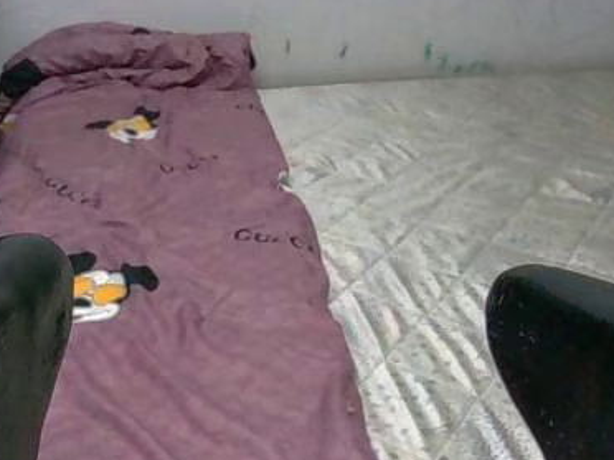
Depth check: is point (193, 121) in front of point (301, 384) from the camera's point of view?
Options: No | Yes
No
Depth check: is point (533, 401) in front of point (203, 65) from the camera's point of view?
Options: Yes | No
Yes
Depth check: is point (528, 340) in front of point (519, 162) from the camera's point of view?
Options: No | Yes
Yes
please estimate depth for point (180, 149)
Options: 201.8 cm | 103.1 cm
103.1 cm
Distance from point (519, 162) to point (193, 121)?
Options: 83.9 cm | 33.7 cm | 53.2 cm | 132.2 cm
53.2 cm
